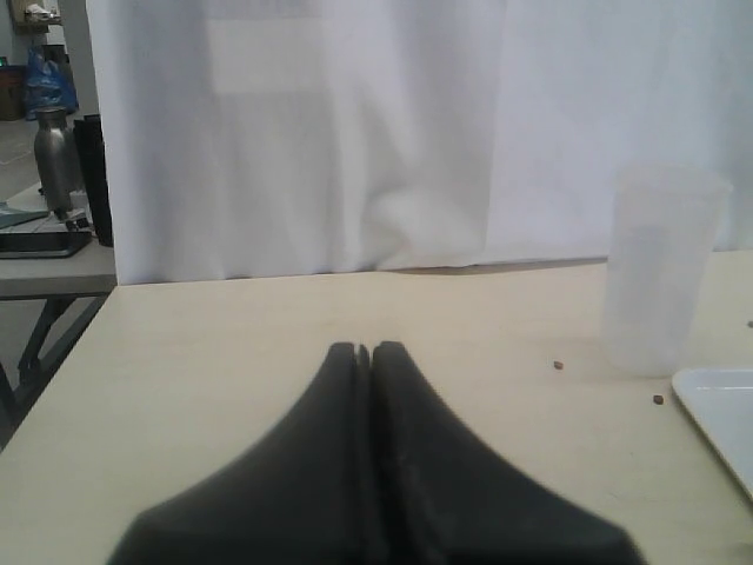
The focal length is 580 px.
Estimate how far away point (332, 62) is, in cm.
62.2
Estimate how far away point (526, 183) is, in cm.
68.2
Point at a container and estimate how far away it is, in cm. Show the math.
Location: (659, 272)
Edges: (646, 376), (676, 163)
Apparent size = √((676 - 646)² + (376 - 163)²) = 215 px
True size ≈ 18.4 cm
Depth = focal length × true size / apparent size = 580 × 18.4 / 215 = 49.6 cm
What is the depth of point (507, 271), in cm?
72.3
